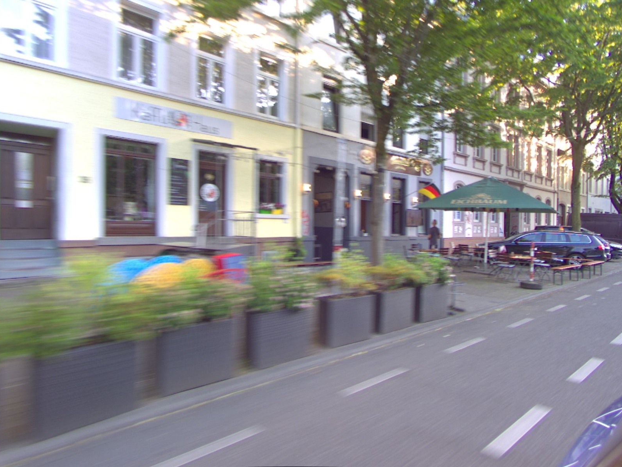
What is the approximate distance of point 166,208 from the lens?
33.1ft

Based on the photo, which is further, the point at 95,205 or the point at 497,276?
the point at 497,276

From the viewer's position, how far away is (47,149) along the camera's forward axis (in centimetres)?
905

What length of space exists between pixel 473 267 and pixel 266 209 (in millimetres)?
7546

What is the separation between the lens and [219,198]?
977 cm

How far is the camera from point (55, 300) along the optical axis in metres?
6.53

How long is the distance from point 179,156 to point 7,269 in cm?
463

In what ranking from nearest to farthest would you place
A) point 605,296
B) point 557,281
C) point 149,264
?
point 149,264
point 605,296
point 557,281

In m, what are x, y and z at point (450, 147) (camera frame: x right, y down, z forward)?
(7.09, -4.21, 19.97)

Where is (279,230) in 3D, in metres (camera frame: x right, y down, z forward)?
(-1.05, -0.10, 12.71)

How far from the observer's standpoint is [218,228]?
979 centimetres

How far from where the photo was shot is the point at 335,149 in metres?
14.4

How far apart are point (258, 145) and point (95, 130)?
15.4 ft

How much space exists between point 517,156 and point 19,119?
27392 mm

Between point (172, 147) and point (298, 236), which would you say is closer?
point (172, 147)

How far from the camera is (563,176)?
1304 inches

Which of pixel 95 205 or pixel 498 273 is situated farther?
pixel 498 273

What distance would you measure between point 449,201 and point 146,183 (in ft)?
30.7

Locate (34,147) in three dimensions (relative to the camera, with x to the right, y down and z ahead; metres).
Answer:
(-6.59, -1.97, 8.89)

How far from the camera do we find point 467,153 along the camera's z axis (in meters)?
21.2

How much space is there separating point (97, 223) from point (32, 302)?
9.85 ft

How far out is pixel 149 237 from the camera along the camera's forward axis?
9.68 metres

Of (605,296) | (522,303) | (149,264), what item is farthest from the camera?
(605,296)
